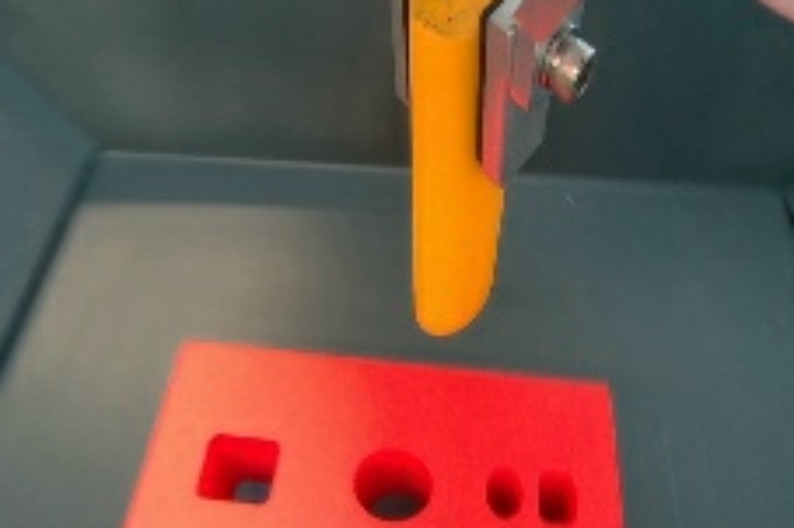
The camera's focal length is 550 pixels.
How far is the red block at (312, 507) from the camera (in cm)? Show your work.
True span ≈ 22.7 cm
Opposite edges: (134, 507), (620, 507)
Span in the image = 620 − 134 = 486 px
Depth = focal length × true span ÷ span in the image = 550 × 22.7 ÷ 486 = 25.7 cm
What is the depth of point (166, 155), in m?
0.421
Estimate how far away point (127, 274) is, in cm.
36.9
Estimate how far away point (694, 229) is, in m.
0.399
